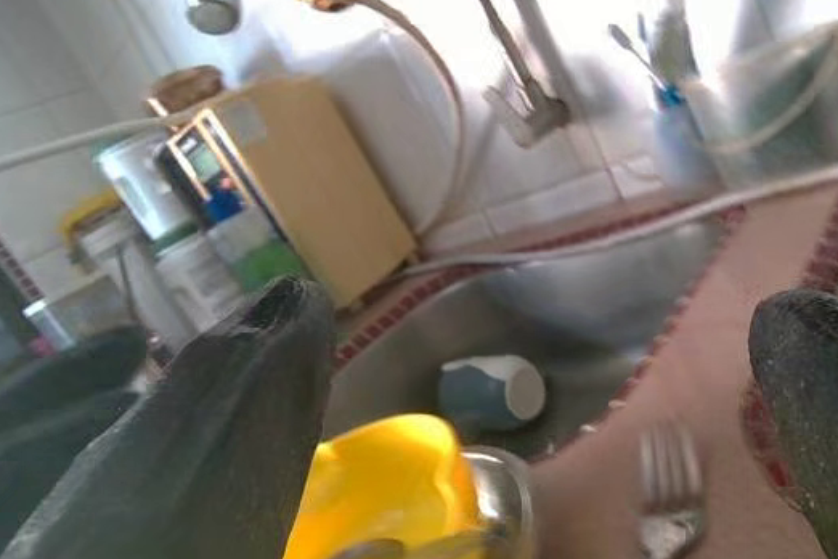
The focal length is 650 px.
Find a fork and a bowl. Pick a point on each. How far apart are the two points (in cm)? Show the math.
Fork: at (671, 474), depth ≈ 24.4 cm
Bowl: at (394, 477), depth ≈ 26.9 cm
Difference across the image ≈ 11.0 cm
Depth difference = 26.9 − 24.4 = 2.5 cm
Distance = √(difference across the image² + depth difference²) = √(11.0² + 2.5²) = 11.3 cm
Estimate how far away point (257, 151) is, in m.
0.716
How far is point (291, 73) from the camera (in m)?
0.855
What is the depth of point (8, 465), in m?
0.154
